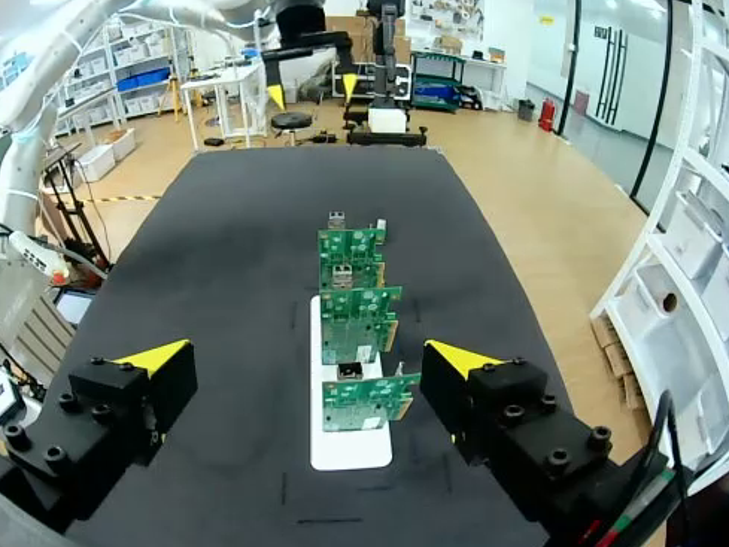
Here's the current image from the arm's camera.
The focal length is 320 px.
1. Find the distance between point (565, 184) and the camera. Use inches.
90.2in.
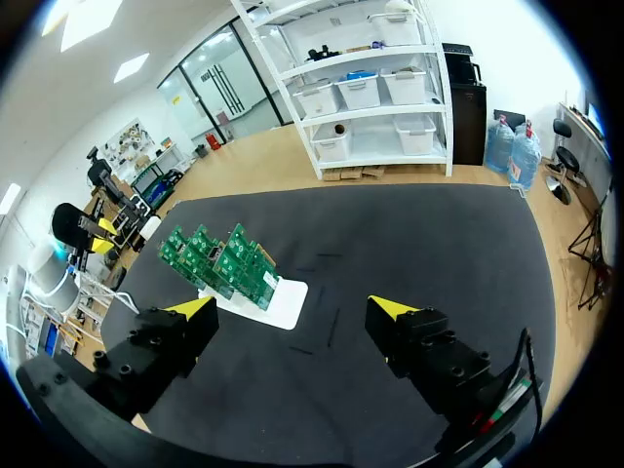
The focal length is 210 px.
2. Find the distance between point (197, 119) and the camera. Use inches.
149.5in.
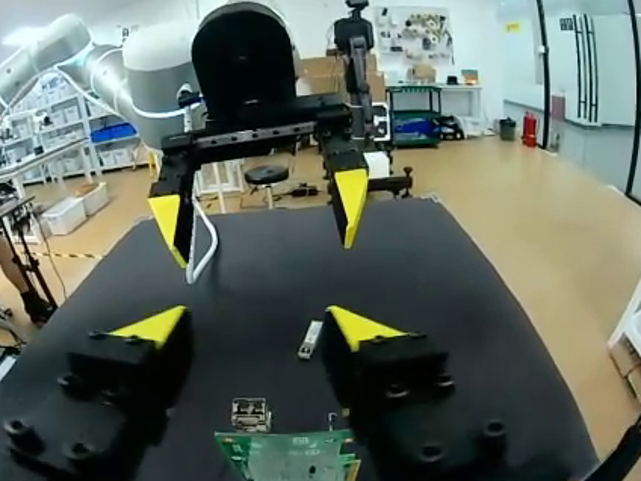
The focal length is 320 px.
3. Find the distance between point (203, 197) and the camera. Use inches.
102.5in.
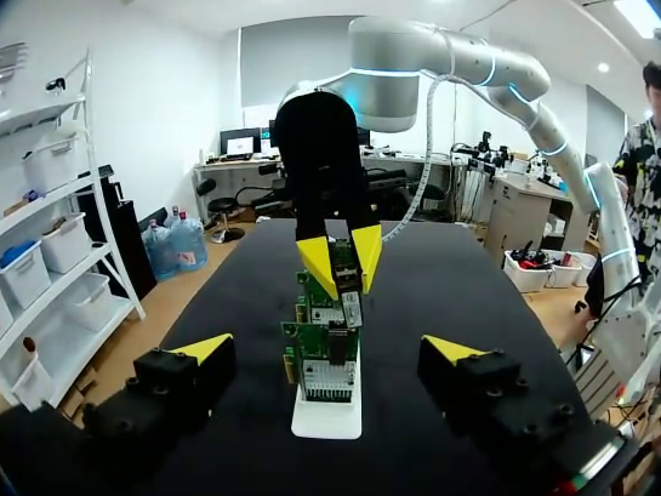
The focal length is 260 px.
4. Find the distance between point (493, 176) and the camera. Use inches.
70.7in.
